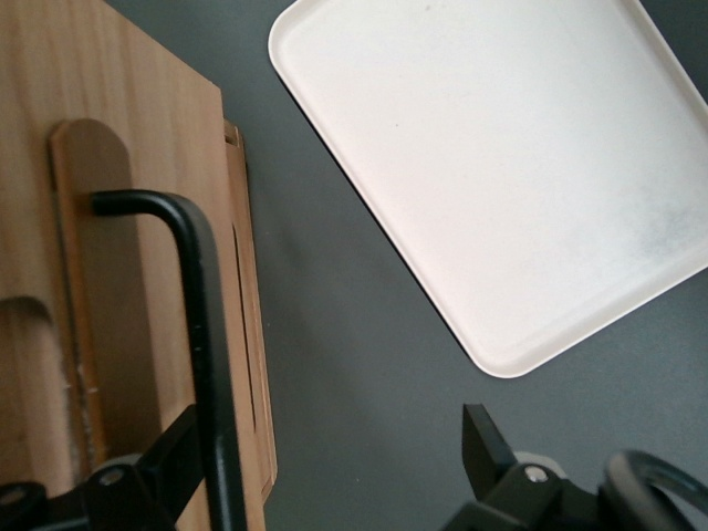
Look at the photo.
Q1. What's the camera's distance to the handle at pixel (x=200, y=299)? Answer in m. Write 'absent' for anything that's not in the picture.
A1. I'd estimate 0.124 m.

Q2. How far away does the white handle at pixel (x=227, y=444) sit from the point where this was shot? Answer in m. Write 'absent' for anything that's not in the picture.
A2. absent

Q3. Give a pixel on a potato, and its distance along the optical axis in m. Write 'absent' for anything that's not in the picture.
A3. absent

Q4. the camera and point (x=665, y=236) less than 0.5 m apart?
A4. yes

